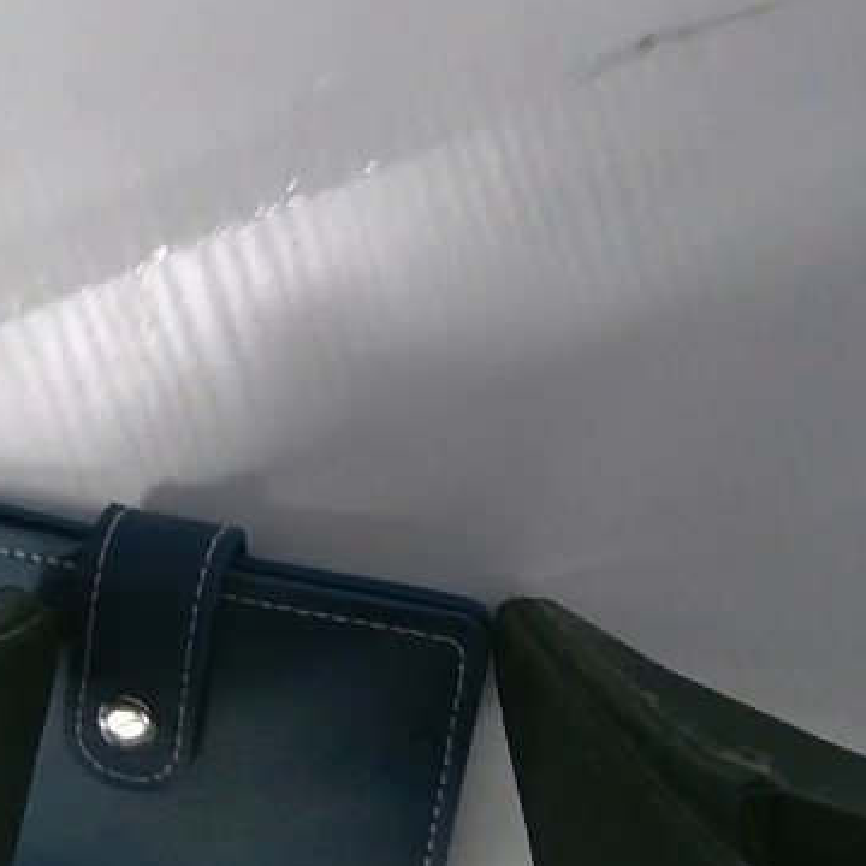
The card holder at 241,802 is how far from the camera (m)? Roughly is fine.
Roughly 0.15 m.
